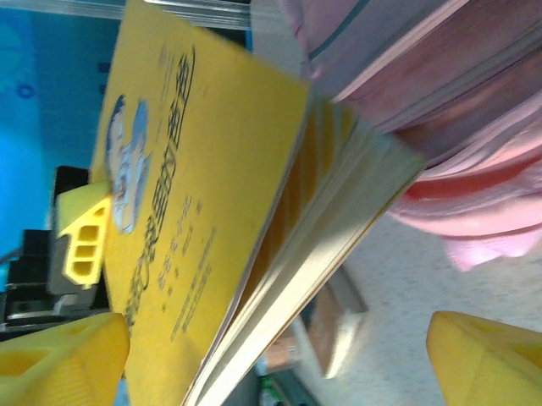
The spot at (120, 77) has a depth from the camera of 20 centimeters.
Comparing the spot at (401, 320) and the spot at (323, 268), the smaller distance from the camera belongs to the spot at (323, 268).
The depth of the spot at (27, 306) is 20 centimeters.
